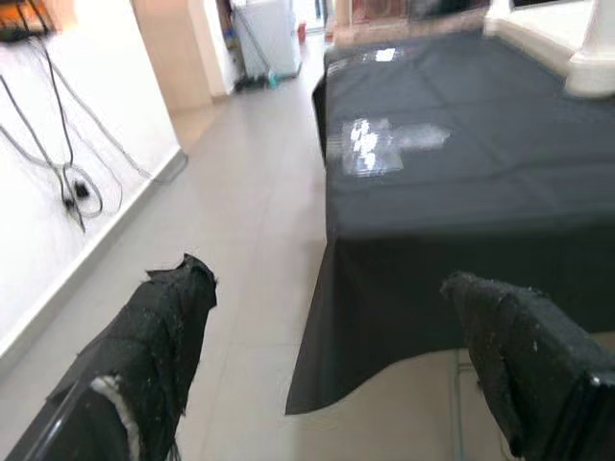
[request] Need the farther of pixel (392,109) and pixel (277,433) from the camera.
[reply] Pixel (277,433) is deeper.
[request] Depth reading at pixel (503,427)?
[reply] Maybe 7.8 cm.
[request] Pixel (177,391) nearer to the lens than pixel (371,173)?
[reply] Yep.
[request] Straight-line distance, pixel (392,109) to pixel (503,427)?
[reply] 49.7 cm
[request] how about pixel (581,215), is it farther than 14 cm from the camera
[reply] Yep.
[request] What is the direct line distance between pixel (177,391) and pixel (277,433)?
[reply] Around 91.1 cm.
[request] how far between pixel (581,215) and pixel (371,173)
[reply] Roughly 17.0 cm in a straight line.
